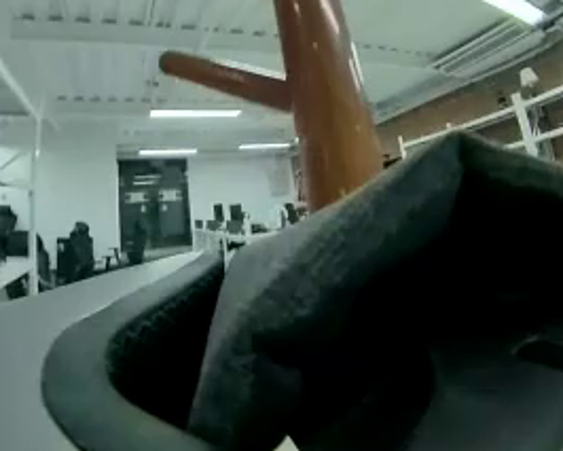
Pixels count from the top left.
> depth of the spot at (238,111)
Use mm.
4005
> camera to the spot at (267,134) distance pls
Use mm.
4771
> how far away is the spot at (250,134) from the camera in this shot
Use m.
4.692
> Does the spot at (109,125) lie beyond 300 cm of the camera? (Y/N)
Y.
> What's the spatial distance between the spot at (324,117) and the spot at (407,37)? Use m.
3.995
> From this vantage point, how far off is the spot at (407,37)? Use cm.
320.5
